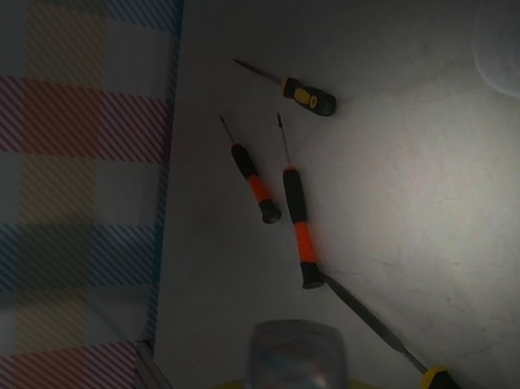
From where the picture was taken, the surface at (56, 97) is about 59.7 cm away.
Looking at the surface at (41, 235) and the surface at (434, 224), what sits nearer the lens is the surface at (434, 224).
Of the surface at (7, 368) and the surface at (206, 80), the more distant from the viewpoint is the surface at (7, 368).
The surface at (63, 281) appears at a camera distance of 63.7 cm.
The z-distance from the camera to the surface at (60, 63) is 59.3 cm.
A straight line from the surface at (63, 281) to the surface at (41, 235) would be 6.8 cm long.
